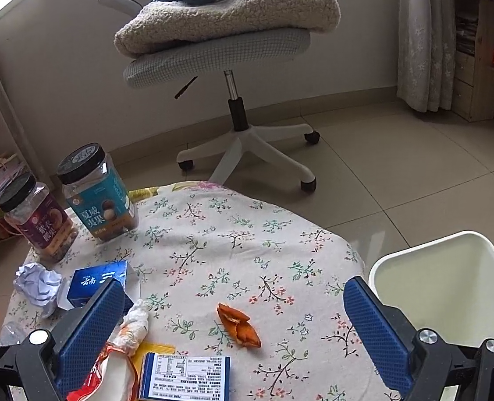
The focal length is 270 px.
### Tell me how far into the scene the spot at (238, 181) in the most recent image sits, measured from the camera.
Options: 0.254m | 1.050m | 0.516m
1.050m

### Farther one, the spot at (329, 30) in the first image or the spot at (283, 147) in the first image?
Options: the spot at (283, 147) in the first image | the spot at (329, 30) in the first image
the spot at (283, 147) in the first image

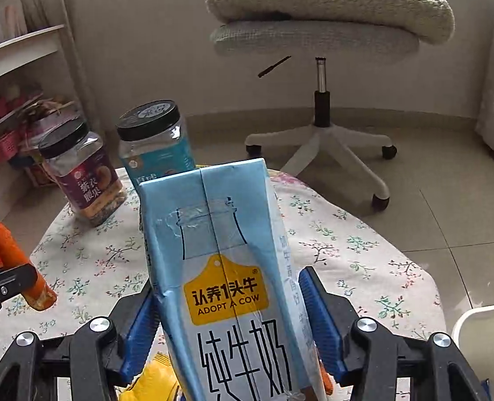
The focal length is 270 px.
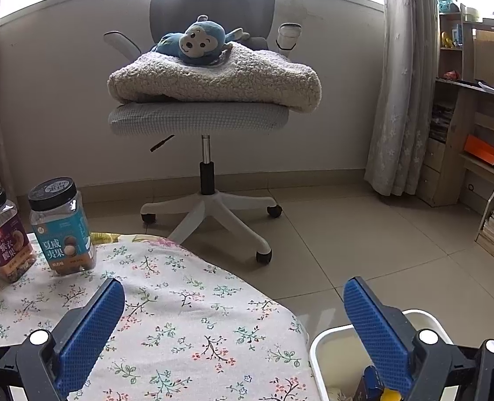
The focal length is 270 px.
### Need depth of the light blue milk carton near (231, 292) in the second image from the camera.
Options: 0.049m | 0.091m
0.091m

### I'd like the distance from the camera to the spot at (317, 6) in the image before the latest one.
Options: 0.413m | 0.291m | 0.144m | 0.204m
0.413m

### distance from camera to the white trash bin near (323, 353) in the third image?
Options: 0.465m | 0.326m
0.326m

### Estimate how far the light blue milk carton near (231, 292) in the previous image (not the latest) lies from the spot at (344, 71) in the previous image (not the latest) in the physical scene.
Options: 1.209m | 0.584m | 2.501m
1.209m

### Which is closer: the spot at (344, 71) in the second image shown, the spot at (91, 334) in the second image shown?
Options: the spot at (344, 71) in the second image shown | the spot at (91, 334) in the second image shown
the spot at (91, 334) in the second image shown

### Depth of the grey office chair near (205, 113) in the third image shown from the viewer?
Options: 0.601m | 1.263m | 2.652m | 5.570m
0.601m

